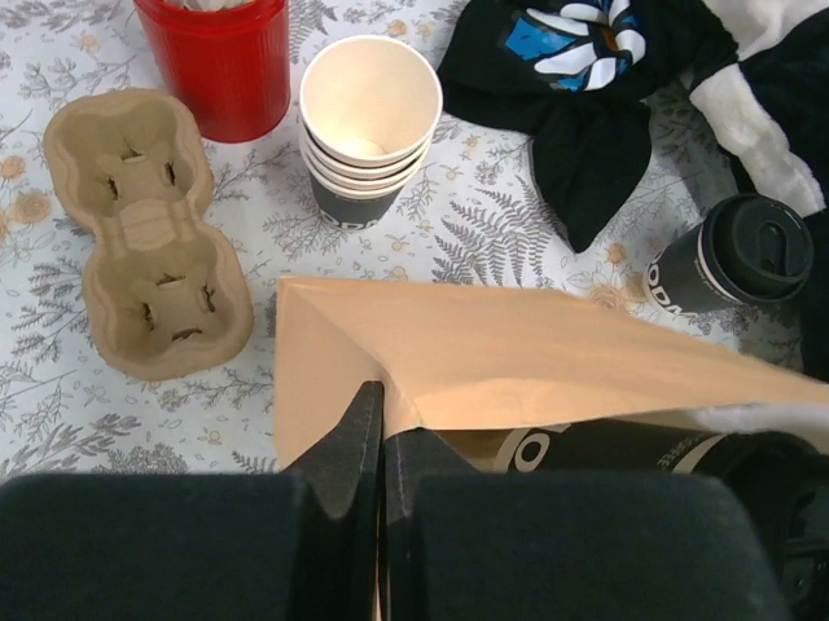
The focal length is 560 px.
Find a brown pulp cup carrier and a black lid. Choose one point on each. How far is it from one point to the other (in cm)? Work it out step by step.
Brown pulp cup carrier: at (165, 287), depth ≈ 42.3 cm
Black lid: at (760, 238), depth ≈ 41.7 cm
Offset in the image plane ≈ 45.3 cm
Depth offset = 42.3 - 41.7 = 0.6 cm
Straight-line distance = sqrt(offset in the image plane^2 + depth offset^2) = sqrt(45.3^2 + 0.6^2) = 45.3 cm
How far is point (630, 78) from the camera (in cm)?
51.8
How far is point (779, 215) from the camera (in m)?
0.420
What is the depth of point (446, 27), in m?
0.554
